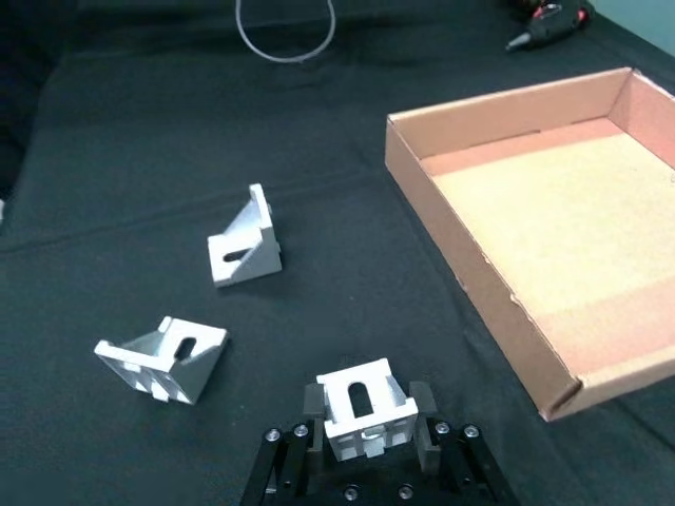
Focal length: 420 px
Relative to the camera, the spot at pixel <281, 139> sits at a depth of 33.2 cm.
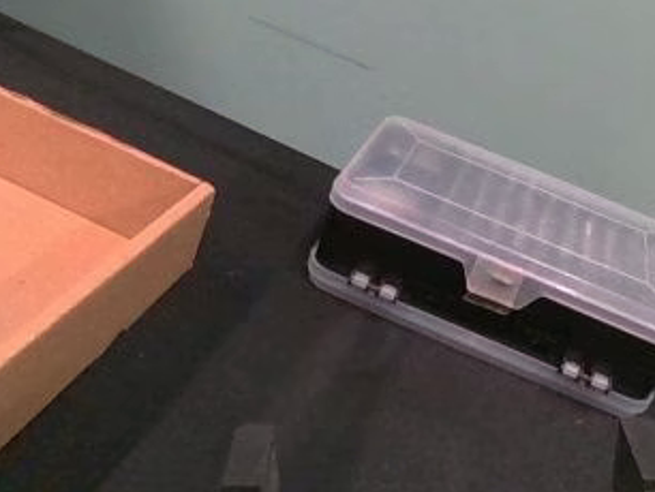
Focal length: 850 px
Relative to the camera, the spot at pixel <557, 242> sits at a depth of 35.7 cm.
